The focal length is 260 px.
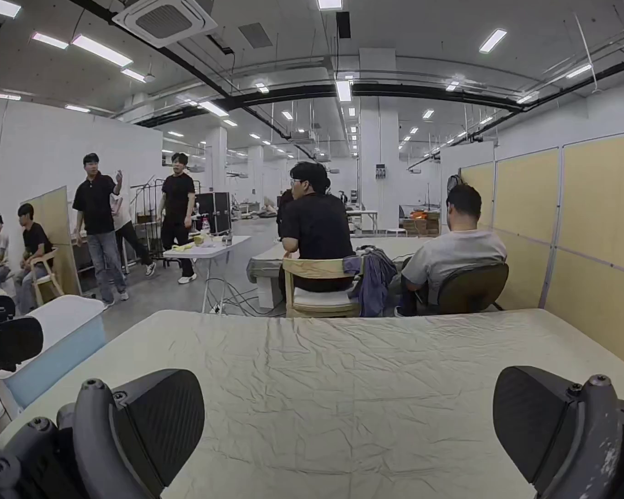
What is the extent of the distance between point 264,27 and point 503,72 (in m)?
6.755

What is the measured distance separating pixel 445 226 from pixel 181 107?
735.2 centimetres

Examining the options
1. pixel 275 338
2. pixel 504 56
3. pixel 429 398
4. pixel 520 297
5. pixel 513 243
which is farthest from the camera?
pixel 504 56

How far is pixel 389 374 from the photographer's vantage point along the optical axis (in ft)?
2.295

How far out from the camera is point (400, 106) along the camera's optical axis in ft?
20.250

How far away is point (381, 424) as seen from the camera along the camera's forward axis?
20.31 inches

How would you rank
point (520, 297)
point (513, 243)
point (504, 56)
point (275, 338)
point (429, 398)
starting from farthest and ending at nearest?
point (504, 56) → point (513, 243) → point (520, 297) → point (275, 338) → point (429, 398)

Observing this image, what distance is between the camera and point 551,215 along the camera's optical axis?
46.54 inches

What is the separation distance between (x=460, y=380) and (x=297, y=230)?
1.058 m

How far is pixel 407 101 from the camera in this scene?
19.668ft

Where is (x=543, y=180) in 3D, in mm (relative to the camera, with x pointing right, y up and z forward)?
(1564, 480, 1239)

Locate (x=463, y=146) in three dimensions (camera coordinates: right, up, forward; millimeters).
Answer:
(2032, 1426, 2933)

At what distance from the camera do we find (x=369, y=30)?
15.333ft

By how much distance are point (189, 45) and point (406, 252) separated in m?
7.146

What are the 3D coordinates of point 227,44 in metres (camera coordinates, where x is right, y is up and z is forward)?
(-2.419, 5.245, 5.179)

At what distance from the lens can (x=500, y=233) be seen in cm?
189.0

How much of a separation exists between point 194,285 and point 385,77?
6197 mm

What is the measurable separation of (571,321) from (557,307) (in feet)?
0.506

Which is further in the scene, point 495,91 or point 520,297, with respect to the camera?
point 495,91

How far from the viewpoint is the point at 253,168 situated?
25.111 ft

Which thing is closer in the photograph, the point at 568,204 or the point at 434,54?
the point at 568,204

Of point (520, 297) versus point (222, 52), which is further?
point (222, 52)

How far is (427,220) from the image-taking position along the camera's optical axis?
5.901 meters
